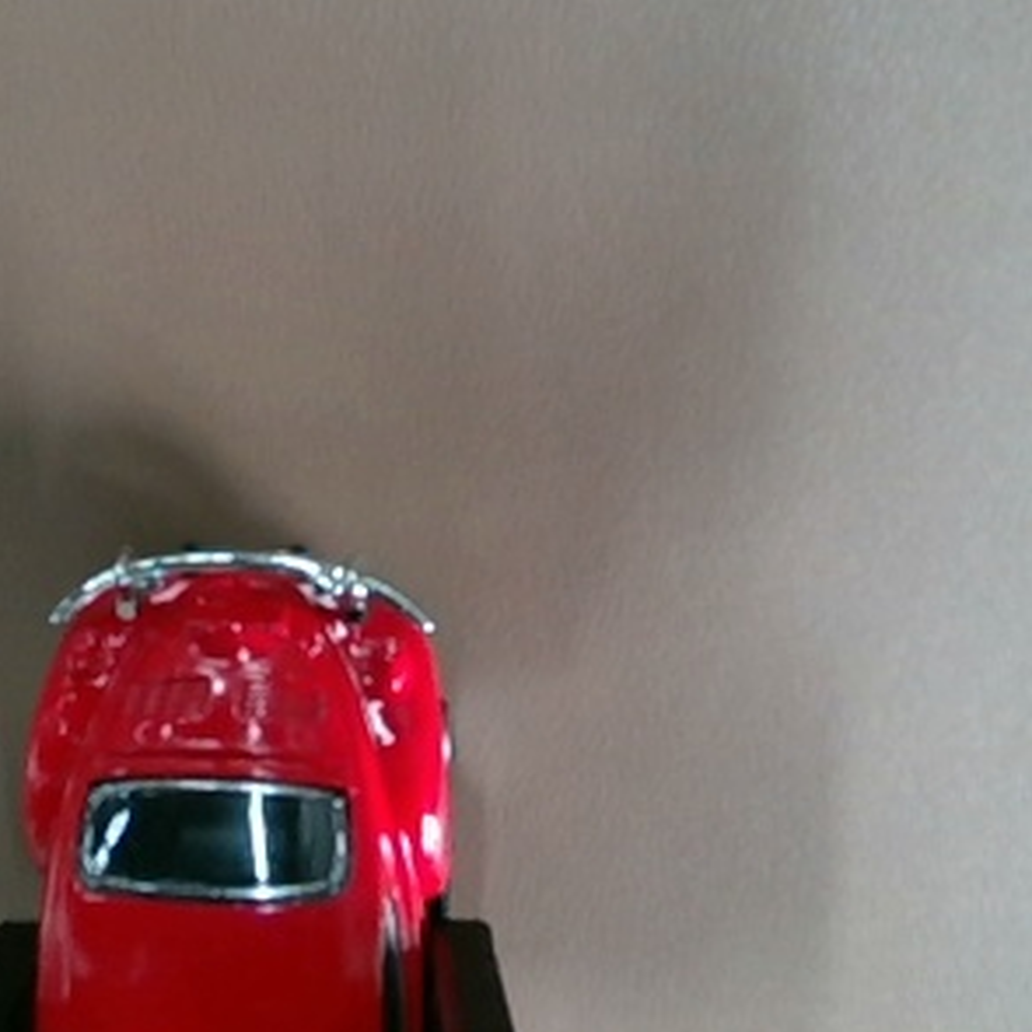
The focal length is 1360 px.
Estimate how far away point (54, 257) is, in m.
0.150
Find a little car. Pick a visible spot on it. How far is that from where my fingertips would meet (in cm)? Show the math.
Where the fingertips would meet: pixel (237, 993), depth: about 16.4 cm
Little car: pixel (236, 778), depth: about 12.4 cm
Ahead = object depth - fingertip depth = 12.4 - 16.4 = -4.0 cm
Right of the fingertips: about 0.2 cm
Down from the fingertips: about -3.5 cm
Distance = sqrt(ahead^2 + right^2 + down^2) = sqrt((-4.0)^2 + 0.2^2 + (-3.5)^2) = 5.3 cm
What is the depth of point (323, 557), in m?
0.153
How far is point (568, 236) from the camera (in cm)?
14.1
